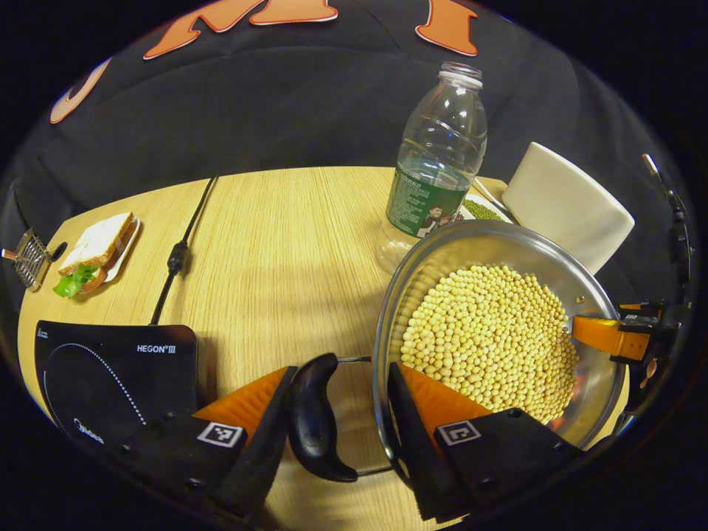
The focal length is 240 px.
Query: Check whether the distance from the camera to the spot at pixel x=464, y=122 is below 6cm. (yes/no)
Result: no
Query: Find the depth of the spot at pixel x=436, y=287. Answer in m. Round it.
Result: About 0.20m from the camera.
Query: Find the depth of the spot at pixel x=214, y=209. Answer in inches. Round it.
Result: Roughly 11in from the viewpoint.
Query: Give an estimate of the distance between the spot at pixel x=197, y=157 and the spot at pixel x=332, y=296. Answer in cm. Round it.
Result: They're about 36cm apart.
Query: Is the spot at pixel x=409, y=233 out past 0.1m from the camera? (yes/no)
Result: yes
